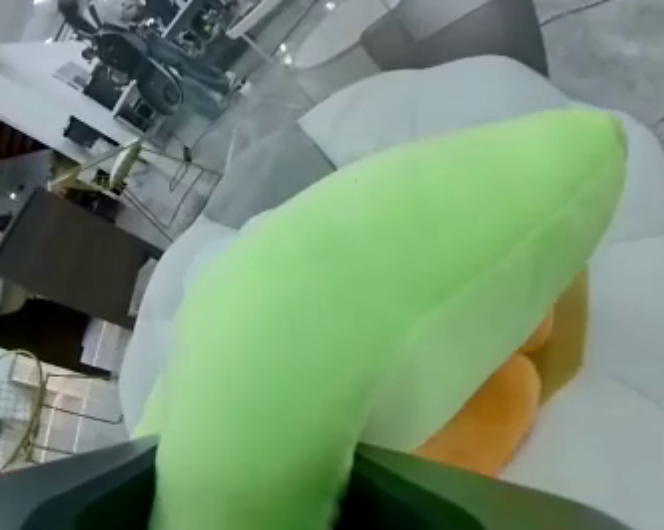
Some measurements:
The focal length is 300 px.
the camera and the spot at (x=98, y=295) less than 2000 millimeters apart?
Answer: yes
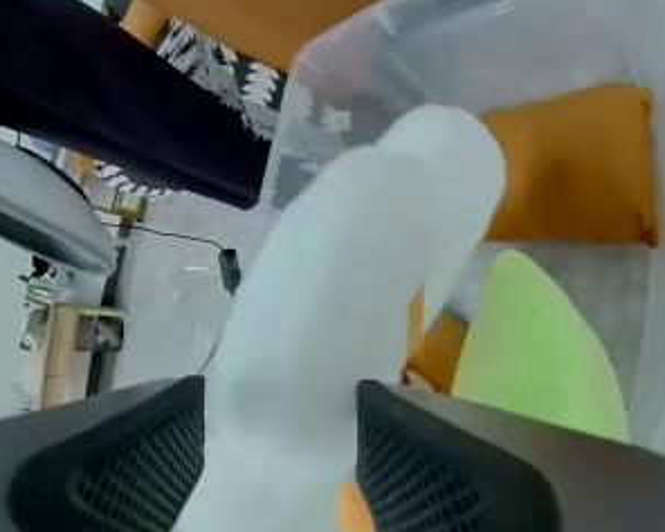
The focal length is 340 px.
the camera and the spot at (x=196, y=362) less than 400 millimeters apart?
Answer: no
